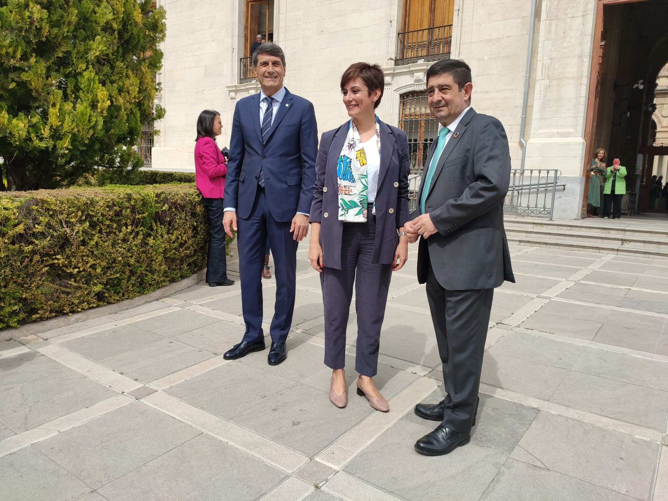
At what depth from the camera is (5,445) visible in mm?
2488

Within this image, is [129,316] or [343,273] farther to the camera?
[129,316]

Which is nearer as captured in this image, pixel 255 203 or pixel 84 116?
pixel 255 203

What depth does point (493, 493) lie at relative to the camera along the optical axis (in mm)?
2205

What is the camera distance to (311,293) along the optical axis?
5.85 metres

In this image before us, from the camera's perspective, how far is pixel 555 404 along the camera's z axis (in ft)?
10.0

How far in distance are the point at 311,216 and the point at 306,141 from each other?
33.0 inches

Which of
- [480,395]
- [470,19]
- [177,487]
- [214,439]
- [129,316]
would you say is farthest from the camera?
[470,19]

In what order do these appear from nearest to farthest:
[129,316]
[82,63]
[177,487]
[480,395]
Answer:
[177,487] → [480,395] → [129,316] → [82,63]

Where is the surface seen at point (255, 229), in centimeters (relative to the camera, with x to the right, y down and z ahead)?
(-60, -16, 374)

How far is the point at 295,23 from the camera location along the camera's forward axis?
17.2 m

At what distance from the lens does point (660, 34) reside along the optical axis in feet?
60.9

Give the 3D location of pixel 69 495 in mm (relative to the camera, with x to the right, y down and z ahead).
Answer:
(-1153, 1068, 2123)

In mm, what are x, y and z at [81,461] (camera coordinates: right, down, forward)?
(-1230, 1025, 2373)

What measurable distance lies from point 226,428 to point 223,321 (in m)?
2.01

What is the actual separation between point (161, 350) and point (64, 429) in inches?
46.7

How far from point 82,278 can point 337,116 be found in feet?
43.2

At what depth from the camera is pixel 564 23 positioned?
38.6 feet

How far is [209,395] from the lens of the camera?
3084mm

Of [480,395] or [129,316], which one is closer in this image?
[480,395]

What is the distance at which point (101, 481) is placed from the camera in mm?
2227

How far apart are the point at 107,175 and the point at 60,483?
18.3ft

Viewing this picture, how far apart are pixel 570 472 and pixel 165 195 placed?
4.51 meters
